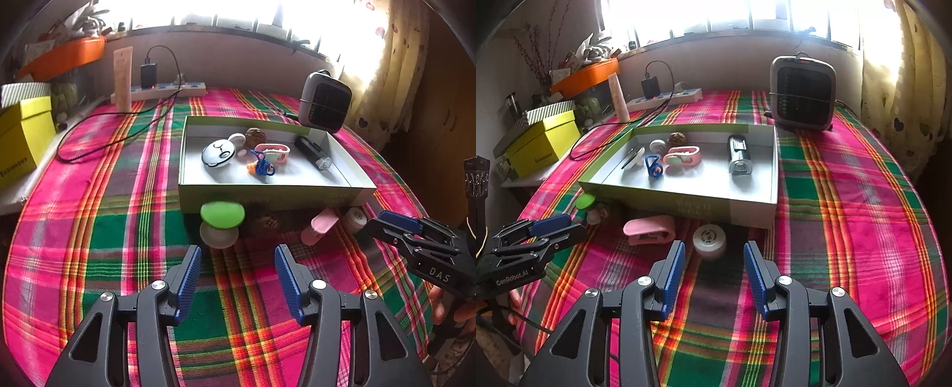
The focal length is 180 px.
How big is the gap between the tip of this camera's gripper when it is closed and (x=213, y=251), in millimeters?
26

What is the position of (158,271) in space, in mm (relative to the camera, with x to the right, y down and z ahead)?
(-61, 53, 125)

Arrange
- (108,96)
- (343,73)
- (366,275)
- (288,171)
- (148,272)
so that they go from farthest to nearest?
(343,73) > (108,96) > (288,171) > (366,275) > (148,272)

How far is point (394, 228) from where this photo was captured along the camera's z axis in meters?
0.12

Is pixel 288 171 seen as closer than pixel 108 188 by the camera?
No

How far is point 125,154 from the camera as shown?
210mm

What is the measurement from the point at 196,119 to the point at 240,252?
0.624 ft

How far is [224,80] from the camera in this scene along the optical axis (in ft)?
1.72

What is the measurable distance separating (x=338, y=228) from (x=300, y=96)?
2.149ft

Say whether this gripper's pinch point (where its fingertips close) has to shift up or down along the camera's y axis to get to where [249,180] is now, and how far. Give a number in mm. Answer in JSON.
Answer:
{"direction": "up", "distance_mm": 59}

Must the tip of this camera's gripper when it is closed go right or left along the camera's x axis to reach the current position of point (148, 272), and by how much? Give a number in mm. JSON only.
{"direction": "left", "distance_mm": 69}

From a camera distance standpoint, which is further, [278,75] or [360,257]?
[278,75]

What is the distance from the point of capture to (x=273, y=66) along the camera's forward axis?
521 mm

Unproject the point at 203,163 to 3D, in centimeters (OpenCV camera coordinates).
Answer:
(-4.1, -4.6, 21.4)

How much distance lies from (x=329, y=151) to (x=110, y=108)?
490mm

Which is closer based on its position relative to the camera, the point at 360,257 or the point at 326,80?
the point at 360,257

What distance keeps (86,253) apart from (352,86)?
95.7cm

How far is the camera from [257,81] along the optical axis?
0.55 meters

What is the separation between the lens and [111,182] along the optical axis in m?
0.17

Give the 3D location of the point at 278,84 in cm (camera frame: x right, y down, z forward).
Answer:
(15.3, -44.5, 57.5)

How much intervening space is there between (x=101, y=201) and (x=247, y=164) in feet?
0.59

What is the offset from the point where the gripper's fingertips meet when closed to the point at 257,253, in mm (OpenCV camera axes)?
(17, 9, 20)

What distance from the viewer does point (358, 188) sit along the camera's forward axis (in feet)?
0.59

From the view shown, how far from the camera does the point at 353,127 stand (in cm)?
68.7

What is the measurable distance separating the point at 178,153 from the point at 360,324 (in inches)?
9.63

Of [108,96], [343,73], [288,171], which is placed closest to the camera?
[288,171]

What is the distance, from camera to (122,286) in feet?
0.36
